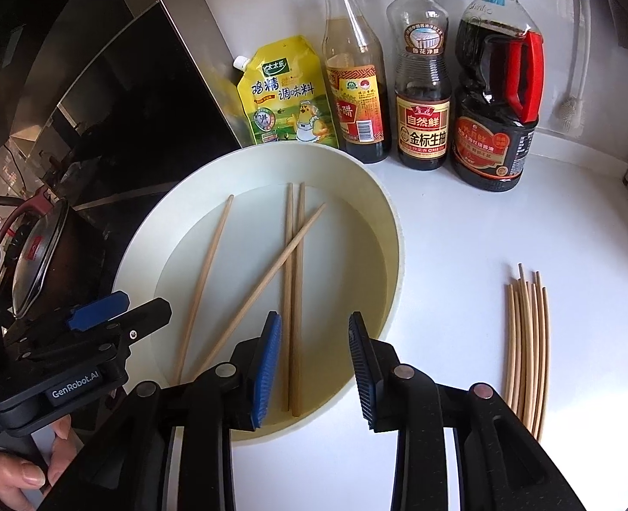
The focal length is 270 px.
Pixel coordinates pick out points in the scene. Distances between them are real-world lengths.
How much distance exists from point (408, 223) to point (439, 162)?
0.102 m

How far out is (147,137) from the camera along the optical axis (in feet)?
1.110

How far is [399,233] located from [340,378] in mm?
115

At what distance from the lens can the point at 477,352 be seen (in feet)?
0.612

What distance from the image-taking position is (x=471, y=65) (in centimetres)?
16.6

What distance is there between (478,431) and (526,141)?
0.286 metres

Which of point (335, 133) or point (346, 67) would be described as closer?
point (346, 67)

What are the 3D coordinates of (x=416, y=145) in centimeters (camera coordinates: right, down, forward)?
(11.9, -12.8, 27.4)

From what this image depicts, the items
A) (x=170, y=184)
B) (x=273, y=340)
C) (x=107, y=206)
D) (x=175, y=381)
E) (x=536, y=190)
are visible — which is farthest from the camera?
(x=107, y=206)

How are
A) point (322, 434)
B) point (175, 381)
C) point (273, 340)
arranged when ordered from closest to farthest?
point (273, 340)
point (322, 434)
point (175, 381)

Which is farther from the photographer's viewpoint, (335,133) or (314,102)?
(335,133)

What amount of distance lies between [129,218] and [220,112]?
1.074ft

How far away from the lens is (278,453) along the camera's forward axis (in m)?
0.182

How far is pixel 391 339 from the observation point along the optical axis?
0.705 ft

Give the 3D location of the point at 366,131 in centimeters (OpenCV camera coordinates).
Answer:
(6.2, -14.6, 28.4)

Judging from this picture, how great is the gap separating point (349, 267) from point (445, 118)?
196 mm

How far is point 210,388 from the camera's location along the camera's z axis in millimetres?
66

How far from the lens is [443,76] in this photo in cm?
20.1

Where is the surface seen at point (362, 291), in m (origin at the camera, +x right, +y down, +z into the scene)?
(0.041, 0.030, 0.219)

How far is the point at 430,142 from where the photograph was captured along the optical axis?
262 mm

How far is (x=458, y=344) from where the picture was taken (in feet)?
0.641

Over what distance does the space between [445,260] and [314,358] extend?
0.507ft
